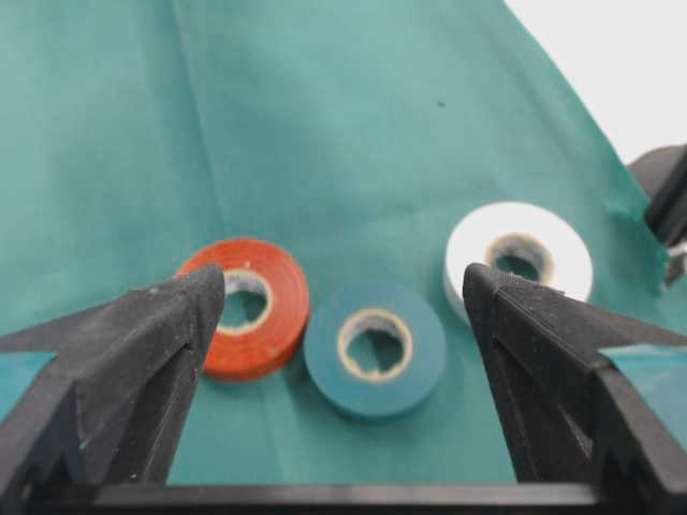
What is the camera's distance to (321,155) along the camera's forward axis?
42.7 centimetres

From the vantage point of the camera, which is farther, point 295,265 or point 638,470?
point 295,265

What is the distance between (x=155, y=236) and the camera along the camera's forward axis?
1.314 feet

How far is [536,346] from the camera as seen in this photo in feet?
0.39

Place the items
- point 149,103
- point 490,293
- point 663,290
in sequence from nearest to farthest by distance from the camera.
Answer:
point 490,293
point 663,290
point 149,103

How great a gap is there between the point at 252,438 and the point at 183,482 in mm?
39

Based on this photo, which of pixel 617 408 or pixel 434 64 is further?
pixel 434 64

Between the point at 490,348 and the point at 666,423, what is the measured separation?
0.06 metres

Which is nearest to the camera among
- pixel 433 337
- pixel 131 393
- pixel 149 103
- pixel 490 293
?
pixel 131 393

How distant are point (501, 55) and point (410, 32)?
6.5 cm

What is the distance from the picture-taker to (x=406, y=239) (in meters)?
0.40

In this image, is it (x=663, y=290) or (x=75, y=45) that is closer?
(x=663, y=290)

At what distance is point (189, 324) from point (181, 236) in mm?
271

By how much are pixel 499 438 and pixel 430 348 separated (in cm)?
5.6

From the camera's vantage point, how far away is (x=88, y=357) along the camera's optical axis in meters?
0.10

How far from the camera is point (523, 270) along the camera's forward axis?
1.260 feet

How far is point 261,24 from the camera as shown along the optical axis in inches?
19.10

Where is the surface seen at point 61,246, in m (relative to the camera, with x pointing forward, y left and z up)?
(0.399, 0.159, 0.003)

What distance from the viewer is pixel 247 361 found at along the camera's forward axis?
0.34m

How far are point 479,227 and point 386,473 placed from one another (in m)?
0.14

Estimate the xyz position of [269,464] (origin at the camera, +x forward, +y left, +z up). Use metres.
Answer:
(0.335, 0.031, -0.104)

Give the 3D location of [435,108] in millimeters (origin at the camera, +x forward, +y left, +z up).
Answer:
(444, -66, 93)

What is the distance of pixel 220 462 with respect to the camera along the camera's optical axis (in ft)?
1.10
